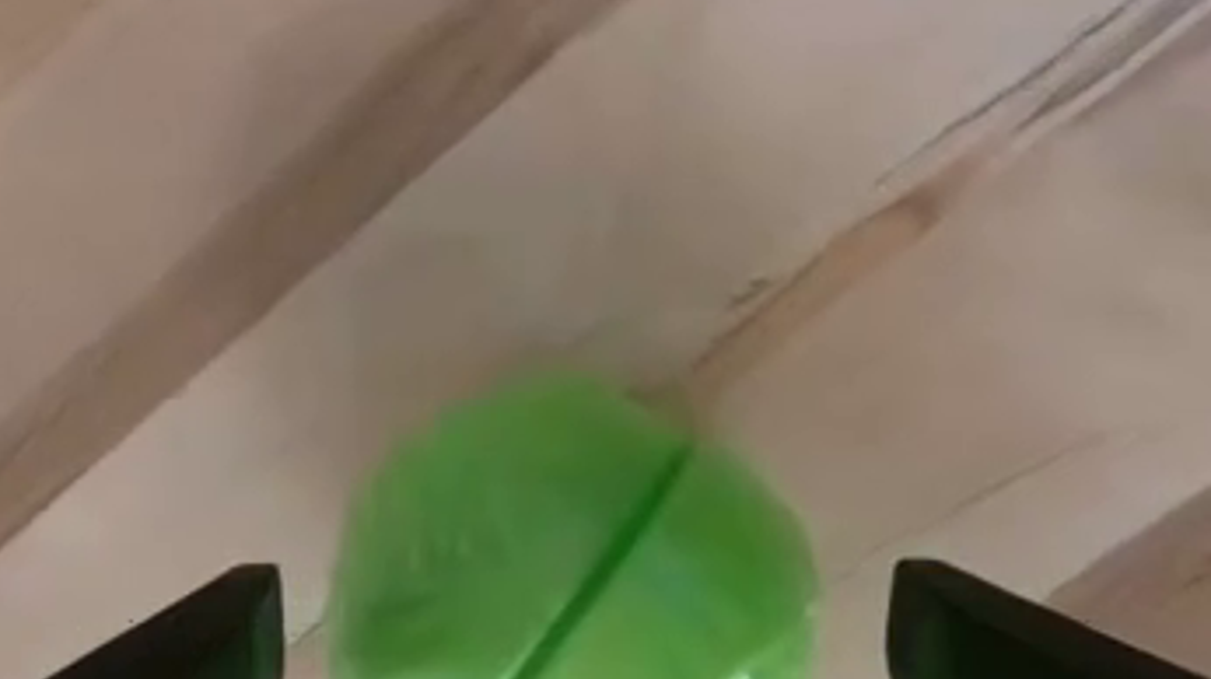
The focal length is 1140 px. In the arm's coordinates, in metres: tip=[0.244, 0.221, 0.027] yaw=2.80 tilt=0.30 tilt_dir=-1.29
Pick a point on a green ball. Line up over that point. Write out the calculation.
Green ball: pixel (575, 589)
Spot straight below the gripper: (604, 593)
Gap right in the image ~ -0.003 m
Gap up in the image ~ 0.000 m
Image right, in the arm's axes = (cos(yaw), sin(yaw)) = (cos(2.80), sin(2.80)) = (-0.942, 0.335)
Image up, in the arm's axes = (-sin(yaw), cos(yaw)) = (-0.335, -0.942)
Move = gap right * image right + gap up * image up = -0.003 * (-0.942, 0.335) + 0.000 * (-0.335, -0.942) = (0.003, -0.001) m
Goal = tip + move = (0.244, 0.221) + (0.003, -0.001) = (0.247, 0.220) m
Distance to move = sqrt(0.003**2 + (-0.001)**2) = 0.003 m
Already lined up (within 0.02 m)? 0.003 < 0.02, so yes
